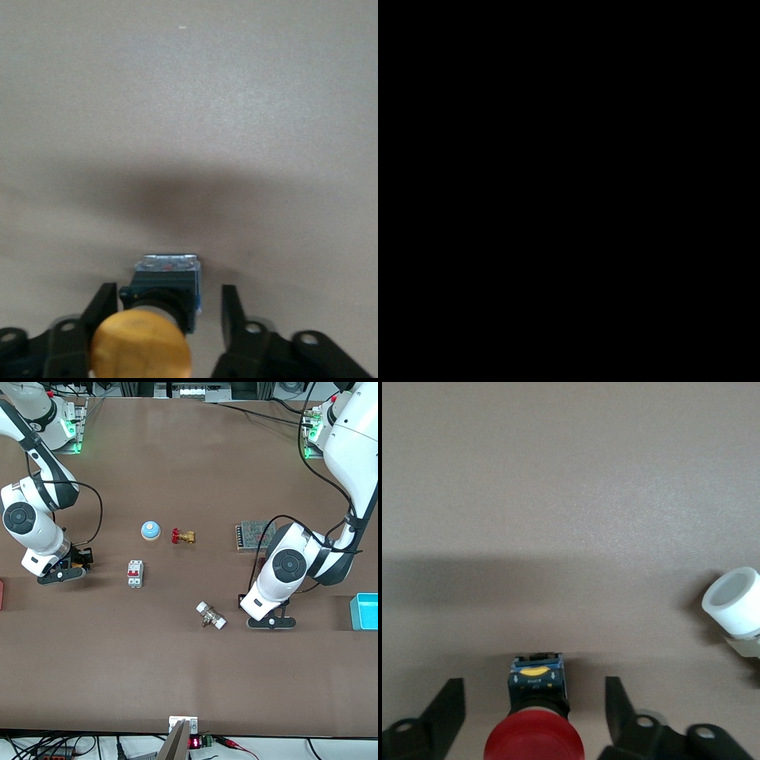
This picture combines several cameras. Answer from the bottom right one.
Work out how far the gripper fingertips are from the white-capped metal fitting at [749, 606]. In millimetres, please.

117

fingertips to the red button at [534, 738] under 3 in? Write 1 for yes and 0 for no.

1

